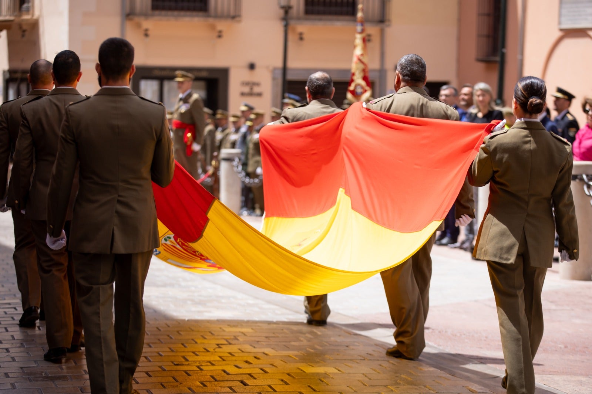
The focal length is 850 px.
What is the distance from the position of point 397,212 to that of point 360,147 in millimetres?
669

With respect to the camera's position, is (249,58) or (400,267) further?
(249,58)

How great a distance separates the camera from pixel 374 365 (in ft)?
19.9

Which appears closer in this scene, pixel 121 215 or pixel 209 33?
pixel 121 215

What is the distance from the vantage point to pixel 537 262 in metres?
5.04

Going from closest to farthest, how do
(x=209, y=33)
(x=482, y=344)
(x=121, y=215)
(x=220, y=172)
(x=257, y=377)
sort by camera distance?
(x=121, y=215), (x=257, y=377), (x=482, y=344), (x=220, y=172), (x=209, y=33)

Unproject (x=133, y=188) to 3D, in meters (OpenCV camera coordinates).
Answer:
(-0.90, -0.05, 4.70)

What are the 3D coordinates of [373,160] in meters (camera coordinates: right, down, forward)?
(0.58, -0.27, 6.41)

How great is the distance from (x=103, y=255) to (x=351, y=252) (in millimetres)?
2198

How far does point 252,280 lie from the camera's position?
6.09m

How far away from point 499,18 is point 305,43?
5731mm

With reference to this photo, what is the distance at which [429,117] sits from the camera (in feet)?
20.7

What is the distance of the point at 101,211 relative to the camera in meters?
4.64

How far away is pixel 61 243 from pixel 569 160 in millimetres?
3061

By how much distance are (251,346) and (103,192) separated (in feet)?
7.51

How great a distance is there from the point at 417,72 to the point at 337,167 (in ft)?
3.59

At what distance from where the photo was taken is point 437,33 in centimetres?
2617

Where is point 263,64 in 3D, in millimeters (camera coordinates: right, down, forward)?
(-963, -3978, 25547)

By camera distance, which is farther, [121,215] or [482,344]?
[482,344]

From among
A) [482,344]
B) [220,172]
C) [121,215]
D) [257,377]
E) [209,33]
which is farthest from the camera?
[209,33]

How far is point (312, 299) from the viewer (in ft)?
24.1

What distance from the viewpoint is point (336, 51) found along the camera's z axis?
25.8 metres

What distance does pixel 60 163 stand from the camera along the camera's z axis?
15.2 ft
